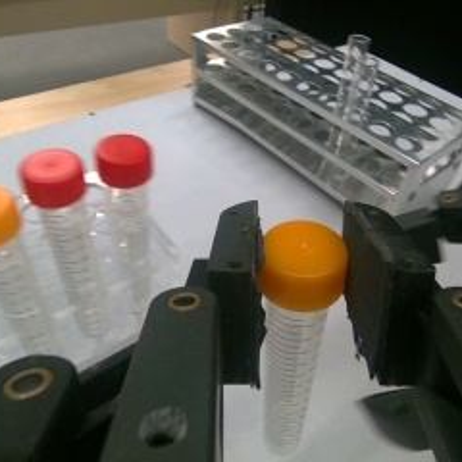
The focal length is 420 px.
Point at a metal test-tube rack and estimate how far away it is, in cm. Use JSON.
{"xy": [270, 74], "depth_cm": 34.0}
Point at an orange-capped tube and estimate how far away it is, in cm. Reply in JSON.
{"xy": [305, 266], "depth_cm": 9.6}
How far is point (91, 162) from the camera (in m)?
0.35
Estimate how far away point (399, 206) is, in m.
0.30
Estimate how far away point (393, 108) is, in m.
0.32
